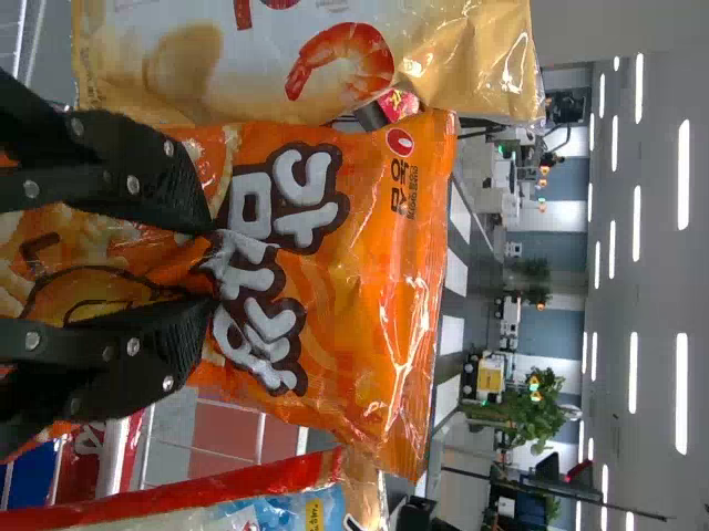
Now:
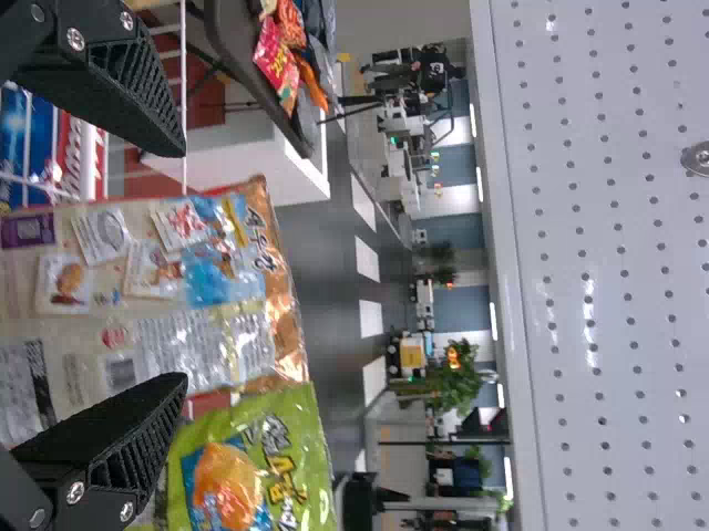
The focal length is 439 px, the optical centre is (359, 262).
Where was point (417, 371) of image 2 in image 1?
[492, 395]
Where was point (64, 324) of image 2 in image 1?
out of view
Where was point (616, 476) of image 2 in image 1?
out of view
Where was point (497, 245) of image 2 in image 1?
out of view
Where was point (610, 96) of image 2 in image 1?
out of view
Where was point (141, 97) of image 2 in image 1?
moved
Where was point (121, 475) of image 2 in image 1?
on the gripper
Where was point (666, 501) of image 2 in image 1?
out of view
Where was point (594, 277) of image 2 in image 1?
out of view
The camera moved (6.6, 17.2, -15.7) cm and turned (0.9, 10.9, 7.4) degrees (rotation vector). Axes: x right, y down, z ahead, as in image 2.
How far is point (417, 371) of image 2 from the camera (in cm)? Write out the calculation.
Same point in image 1: (492, 395)
Lens distortion: small
Without the rotation = (492, 395) rotated by (-0.9, -10.9, -7.4) degrees = (421, 385)
Parallax in y = 385 - 371 = 14 px
Pixels from centre = 385 - 262 = 123 px
Depth = (focal length · move down - pixels from centre · move ahead) / parallax = (439 · 17.2 - 123 · (-15.7)) / 14 = (7550.8 - (-1931.1)) / 14 = 9481.9 / 14 = 677.3 cm
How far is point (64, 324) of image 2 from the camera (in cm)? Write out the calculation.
Same point in image 1: out of view, so can't triangulate
Estimated depth ≈ 27.2 cm
